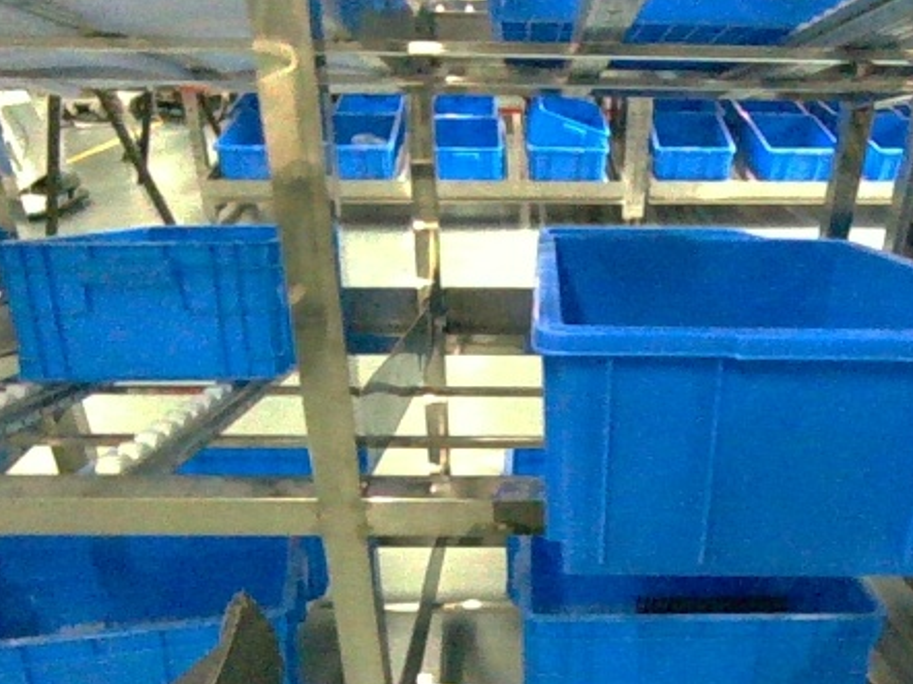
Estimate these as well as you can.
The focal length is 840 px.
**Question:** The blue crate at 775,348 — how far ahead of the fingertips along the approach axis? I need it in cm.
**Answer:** 37.5 centimetres

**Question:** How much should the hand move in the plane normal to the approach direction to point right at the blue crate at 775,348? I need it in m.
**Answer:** right 0.119 metres and down 0.122 metres

